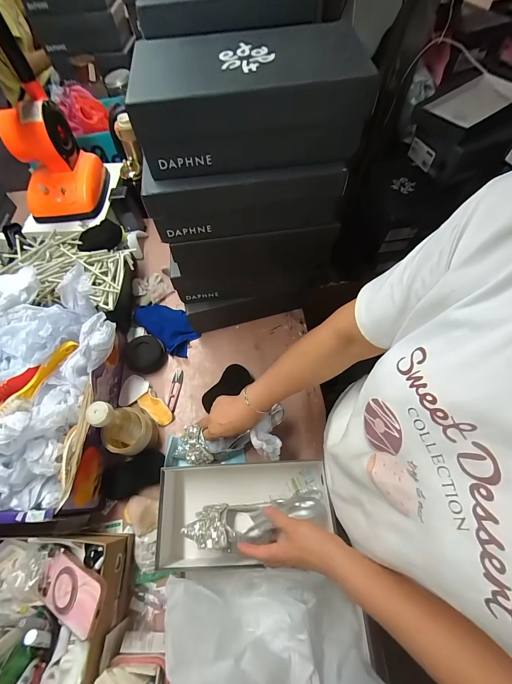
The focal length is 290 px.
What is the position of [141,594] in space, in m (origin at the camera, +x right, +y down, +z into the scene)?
(-0.204, 0.449, 0.482)

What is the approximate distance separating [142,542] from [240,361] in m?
0.414

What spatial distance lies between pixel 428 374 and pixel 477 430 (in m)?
0.051

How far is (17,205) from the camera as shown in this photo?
3.103 feet

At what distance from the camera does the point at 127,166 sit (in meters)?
0.799

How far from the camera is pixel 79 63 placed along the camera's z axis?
90.8 centimetres

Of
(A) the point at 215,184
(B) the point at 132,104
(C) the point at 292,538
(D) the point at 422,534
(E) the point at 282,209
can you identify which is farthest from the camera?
(E) the point at 282,209

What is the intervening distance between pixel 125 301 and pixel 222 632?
2.232 ft

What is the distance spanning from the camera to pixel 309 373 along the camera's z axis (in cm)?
44.1

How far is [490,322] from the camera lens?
0.688 ft

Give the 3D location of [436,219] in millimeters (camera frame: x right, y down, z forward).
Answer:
(579, -392, 968)

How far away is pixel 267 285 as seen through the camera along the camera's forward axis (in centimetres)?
65.7

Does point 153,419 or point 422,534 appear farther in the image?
point 153,419

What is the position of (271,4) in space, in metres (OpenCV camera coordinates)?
(0.024, -0.565, 0.511)

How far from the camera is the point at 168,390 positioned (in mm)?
658

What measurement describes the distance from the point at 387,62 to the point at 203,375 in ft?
3.572

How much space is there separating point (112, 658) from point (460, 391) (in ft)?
1.985

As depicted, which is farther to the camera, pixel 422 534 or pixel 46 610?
pixel 46 610

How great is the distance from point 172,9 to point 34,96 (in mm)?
394

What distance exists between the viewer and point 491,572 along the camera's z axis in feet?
0.611

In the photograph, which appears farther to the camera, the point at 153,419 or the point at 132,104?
the point at 153,419

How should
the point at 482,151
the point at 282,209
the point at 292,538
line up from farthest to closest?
the point at 482,151 → the point at 282,209 → the point at 292,538

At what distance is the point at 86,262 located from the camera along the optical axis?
711 millimetres
